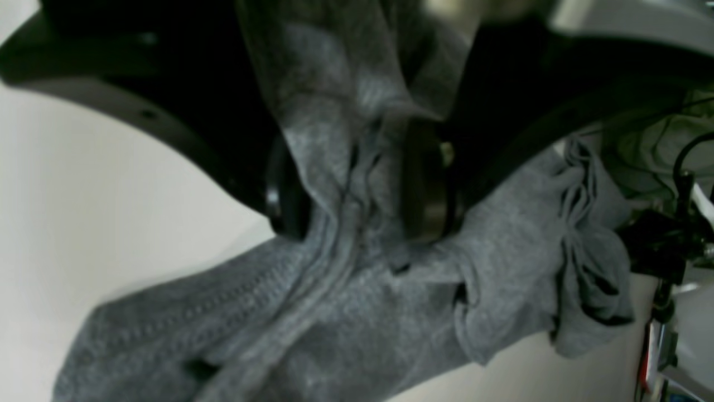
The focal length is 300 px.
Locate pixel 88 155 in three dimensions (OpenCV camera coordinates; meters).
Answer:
(-0.074, -0.013, 0.084)

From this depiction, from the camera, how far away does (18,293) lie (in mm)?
73

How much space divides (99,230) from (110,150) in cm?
2.3

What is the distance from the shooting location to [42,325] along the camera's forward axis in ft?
0.249

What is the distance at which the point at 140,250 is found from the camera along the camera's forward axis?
90mm

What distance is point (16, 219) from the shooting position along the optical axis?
0.074 m

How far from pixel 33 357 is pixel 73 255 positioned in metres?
0.028

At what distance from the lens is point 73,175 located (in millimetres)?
81

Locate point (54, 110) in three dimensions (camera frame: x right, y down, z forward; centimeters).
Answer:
(-8.1, -2.4, 7.9)

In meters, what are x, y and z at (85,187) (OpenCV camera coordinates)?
(-0.075, -0.004, 0.083)

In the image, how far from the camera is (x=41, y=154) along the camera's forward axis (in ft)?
0.253

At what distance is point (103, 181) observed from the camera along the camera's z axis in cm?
8.5

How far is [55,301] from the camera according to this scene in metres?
0.078

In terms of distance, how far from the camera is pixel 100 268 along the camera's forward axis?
0.277ft
